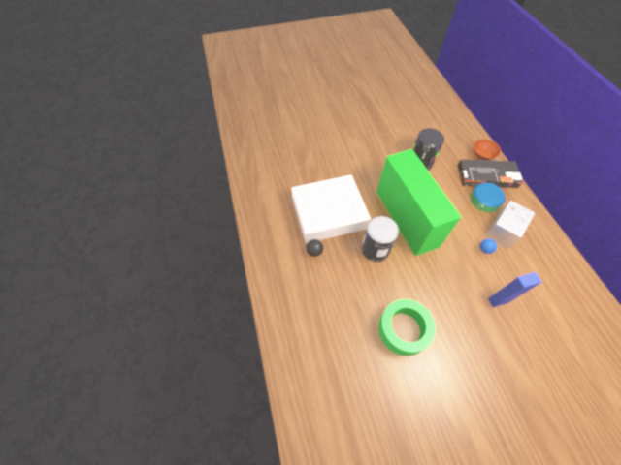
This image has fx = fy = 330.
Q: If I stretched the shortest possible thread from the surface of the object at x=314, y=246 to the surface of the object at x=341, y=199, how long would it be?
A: Approx. 0.8 centimetres.
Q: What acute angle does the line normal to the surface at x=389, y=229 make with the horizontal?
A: Approx. 90°.
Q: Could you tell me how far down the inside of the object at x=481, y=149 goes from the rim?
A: Approx. 2.2 centimetres.
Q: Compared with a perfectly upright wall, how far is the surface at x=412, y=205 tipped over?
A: Approx. 1°.
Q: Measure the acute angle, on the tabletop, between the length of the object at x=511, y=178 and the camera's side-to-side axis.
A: Approx. 3°.
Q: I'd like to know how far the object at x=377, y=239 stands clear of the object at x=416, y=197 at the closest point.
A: Approx. 5.2 centimetres.
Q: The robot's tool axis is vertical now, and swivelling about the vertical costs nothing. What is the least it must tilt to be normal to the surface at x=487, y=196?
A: Approx. 0°.
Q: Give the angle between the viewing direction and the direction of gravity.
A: Approx. 31°.
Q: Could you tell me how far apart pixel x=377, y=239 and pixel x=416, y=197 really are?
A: Approx. 13.7 centimetres.
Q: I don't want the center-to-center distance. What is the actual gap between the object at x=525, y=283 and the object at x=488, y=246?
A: Approx. 10.4 centimetres.
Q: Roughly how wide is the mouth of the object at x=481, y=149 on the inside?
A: Approx. 7.6 centimetres.
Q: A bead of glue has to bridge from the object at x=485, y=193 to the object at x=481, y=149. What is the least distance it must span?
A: Approx. 10.0 centimetres.
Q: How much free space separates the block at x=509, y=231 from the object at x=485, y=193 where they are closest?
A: Approx. 1.0 centimetres.
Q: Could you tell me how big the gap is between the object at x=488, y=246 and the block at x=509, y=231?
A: Approx. 2.2 centimetres.
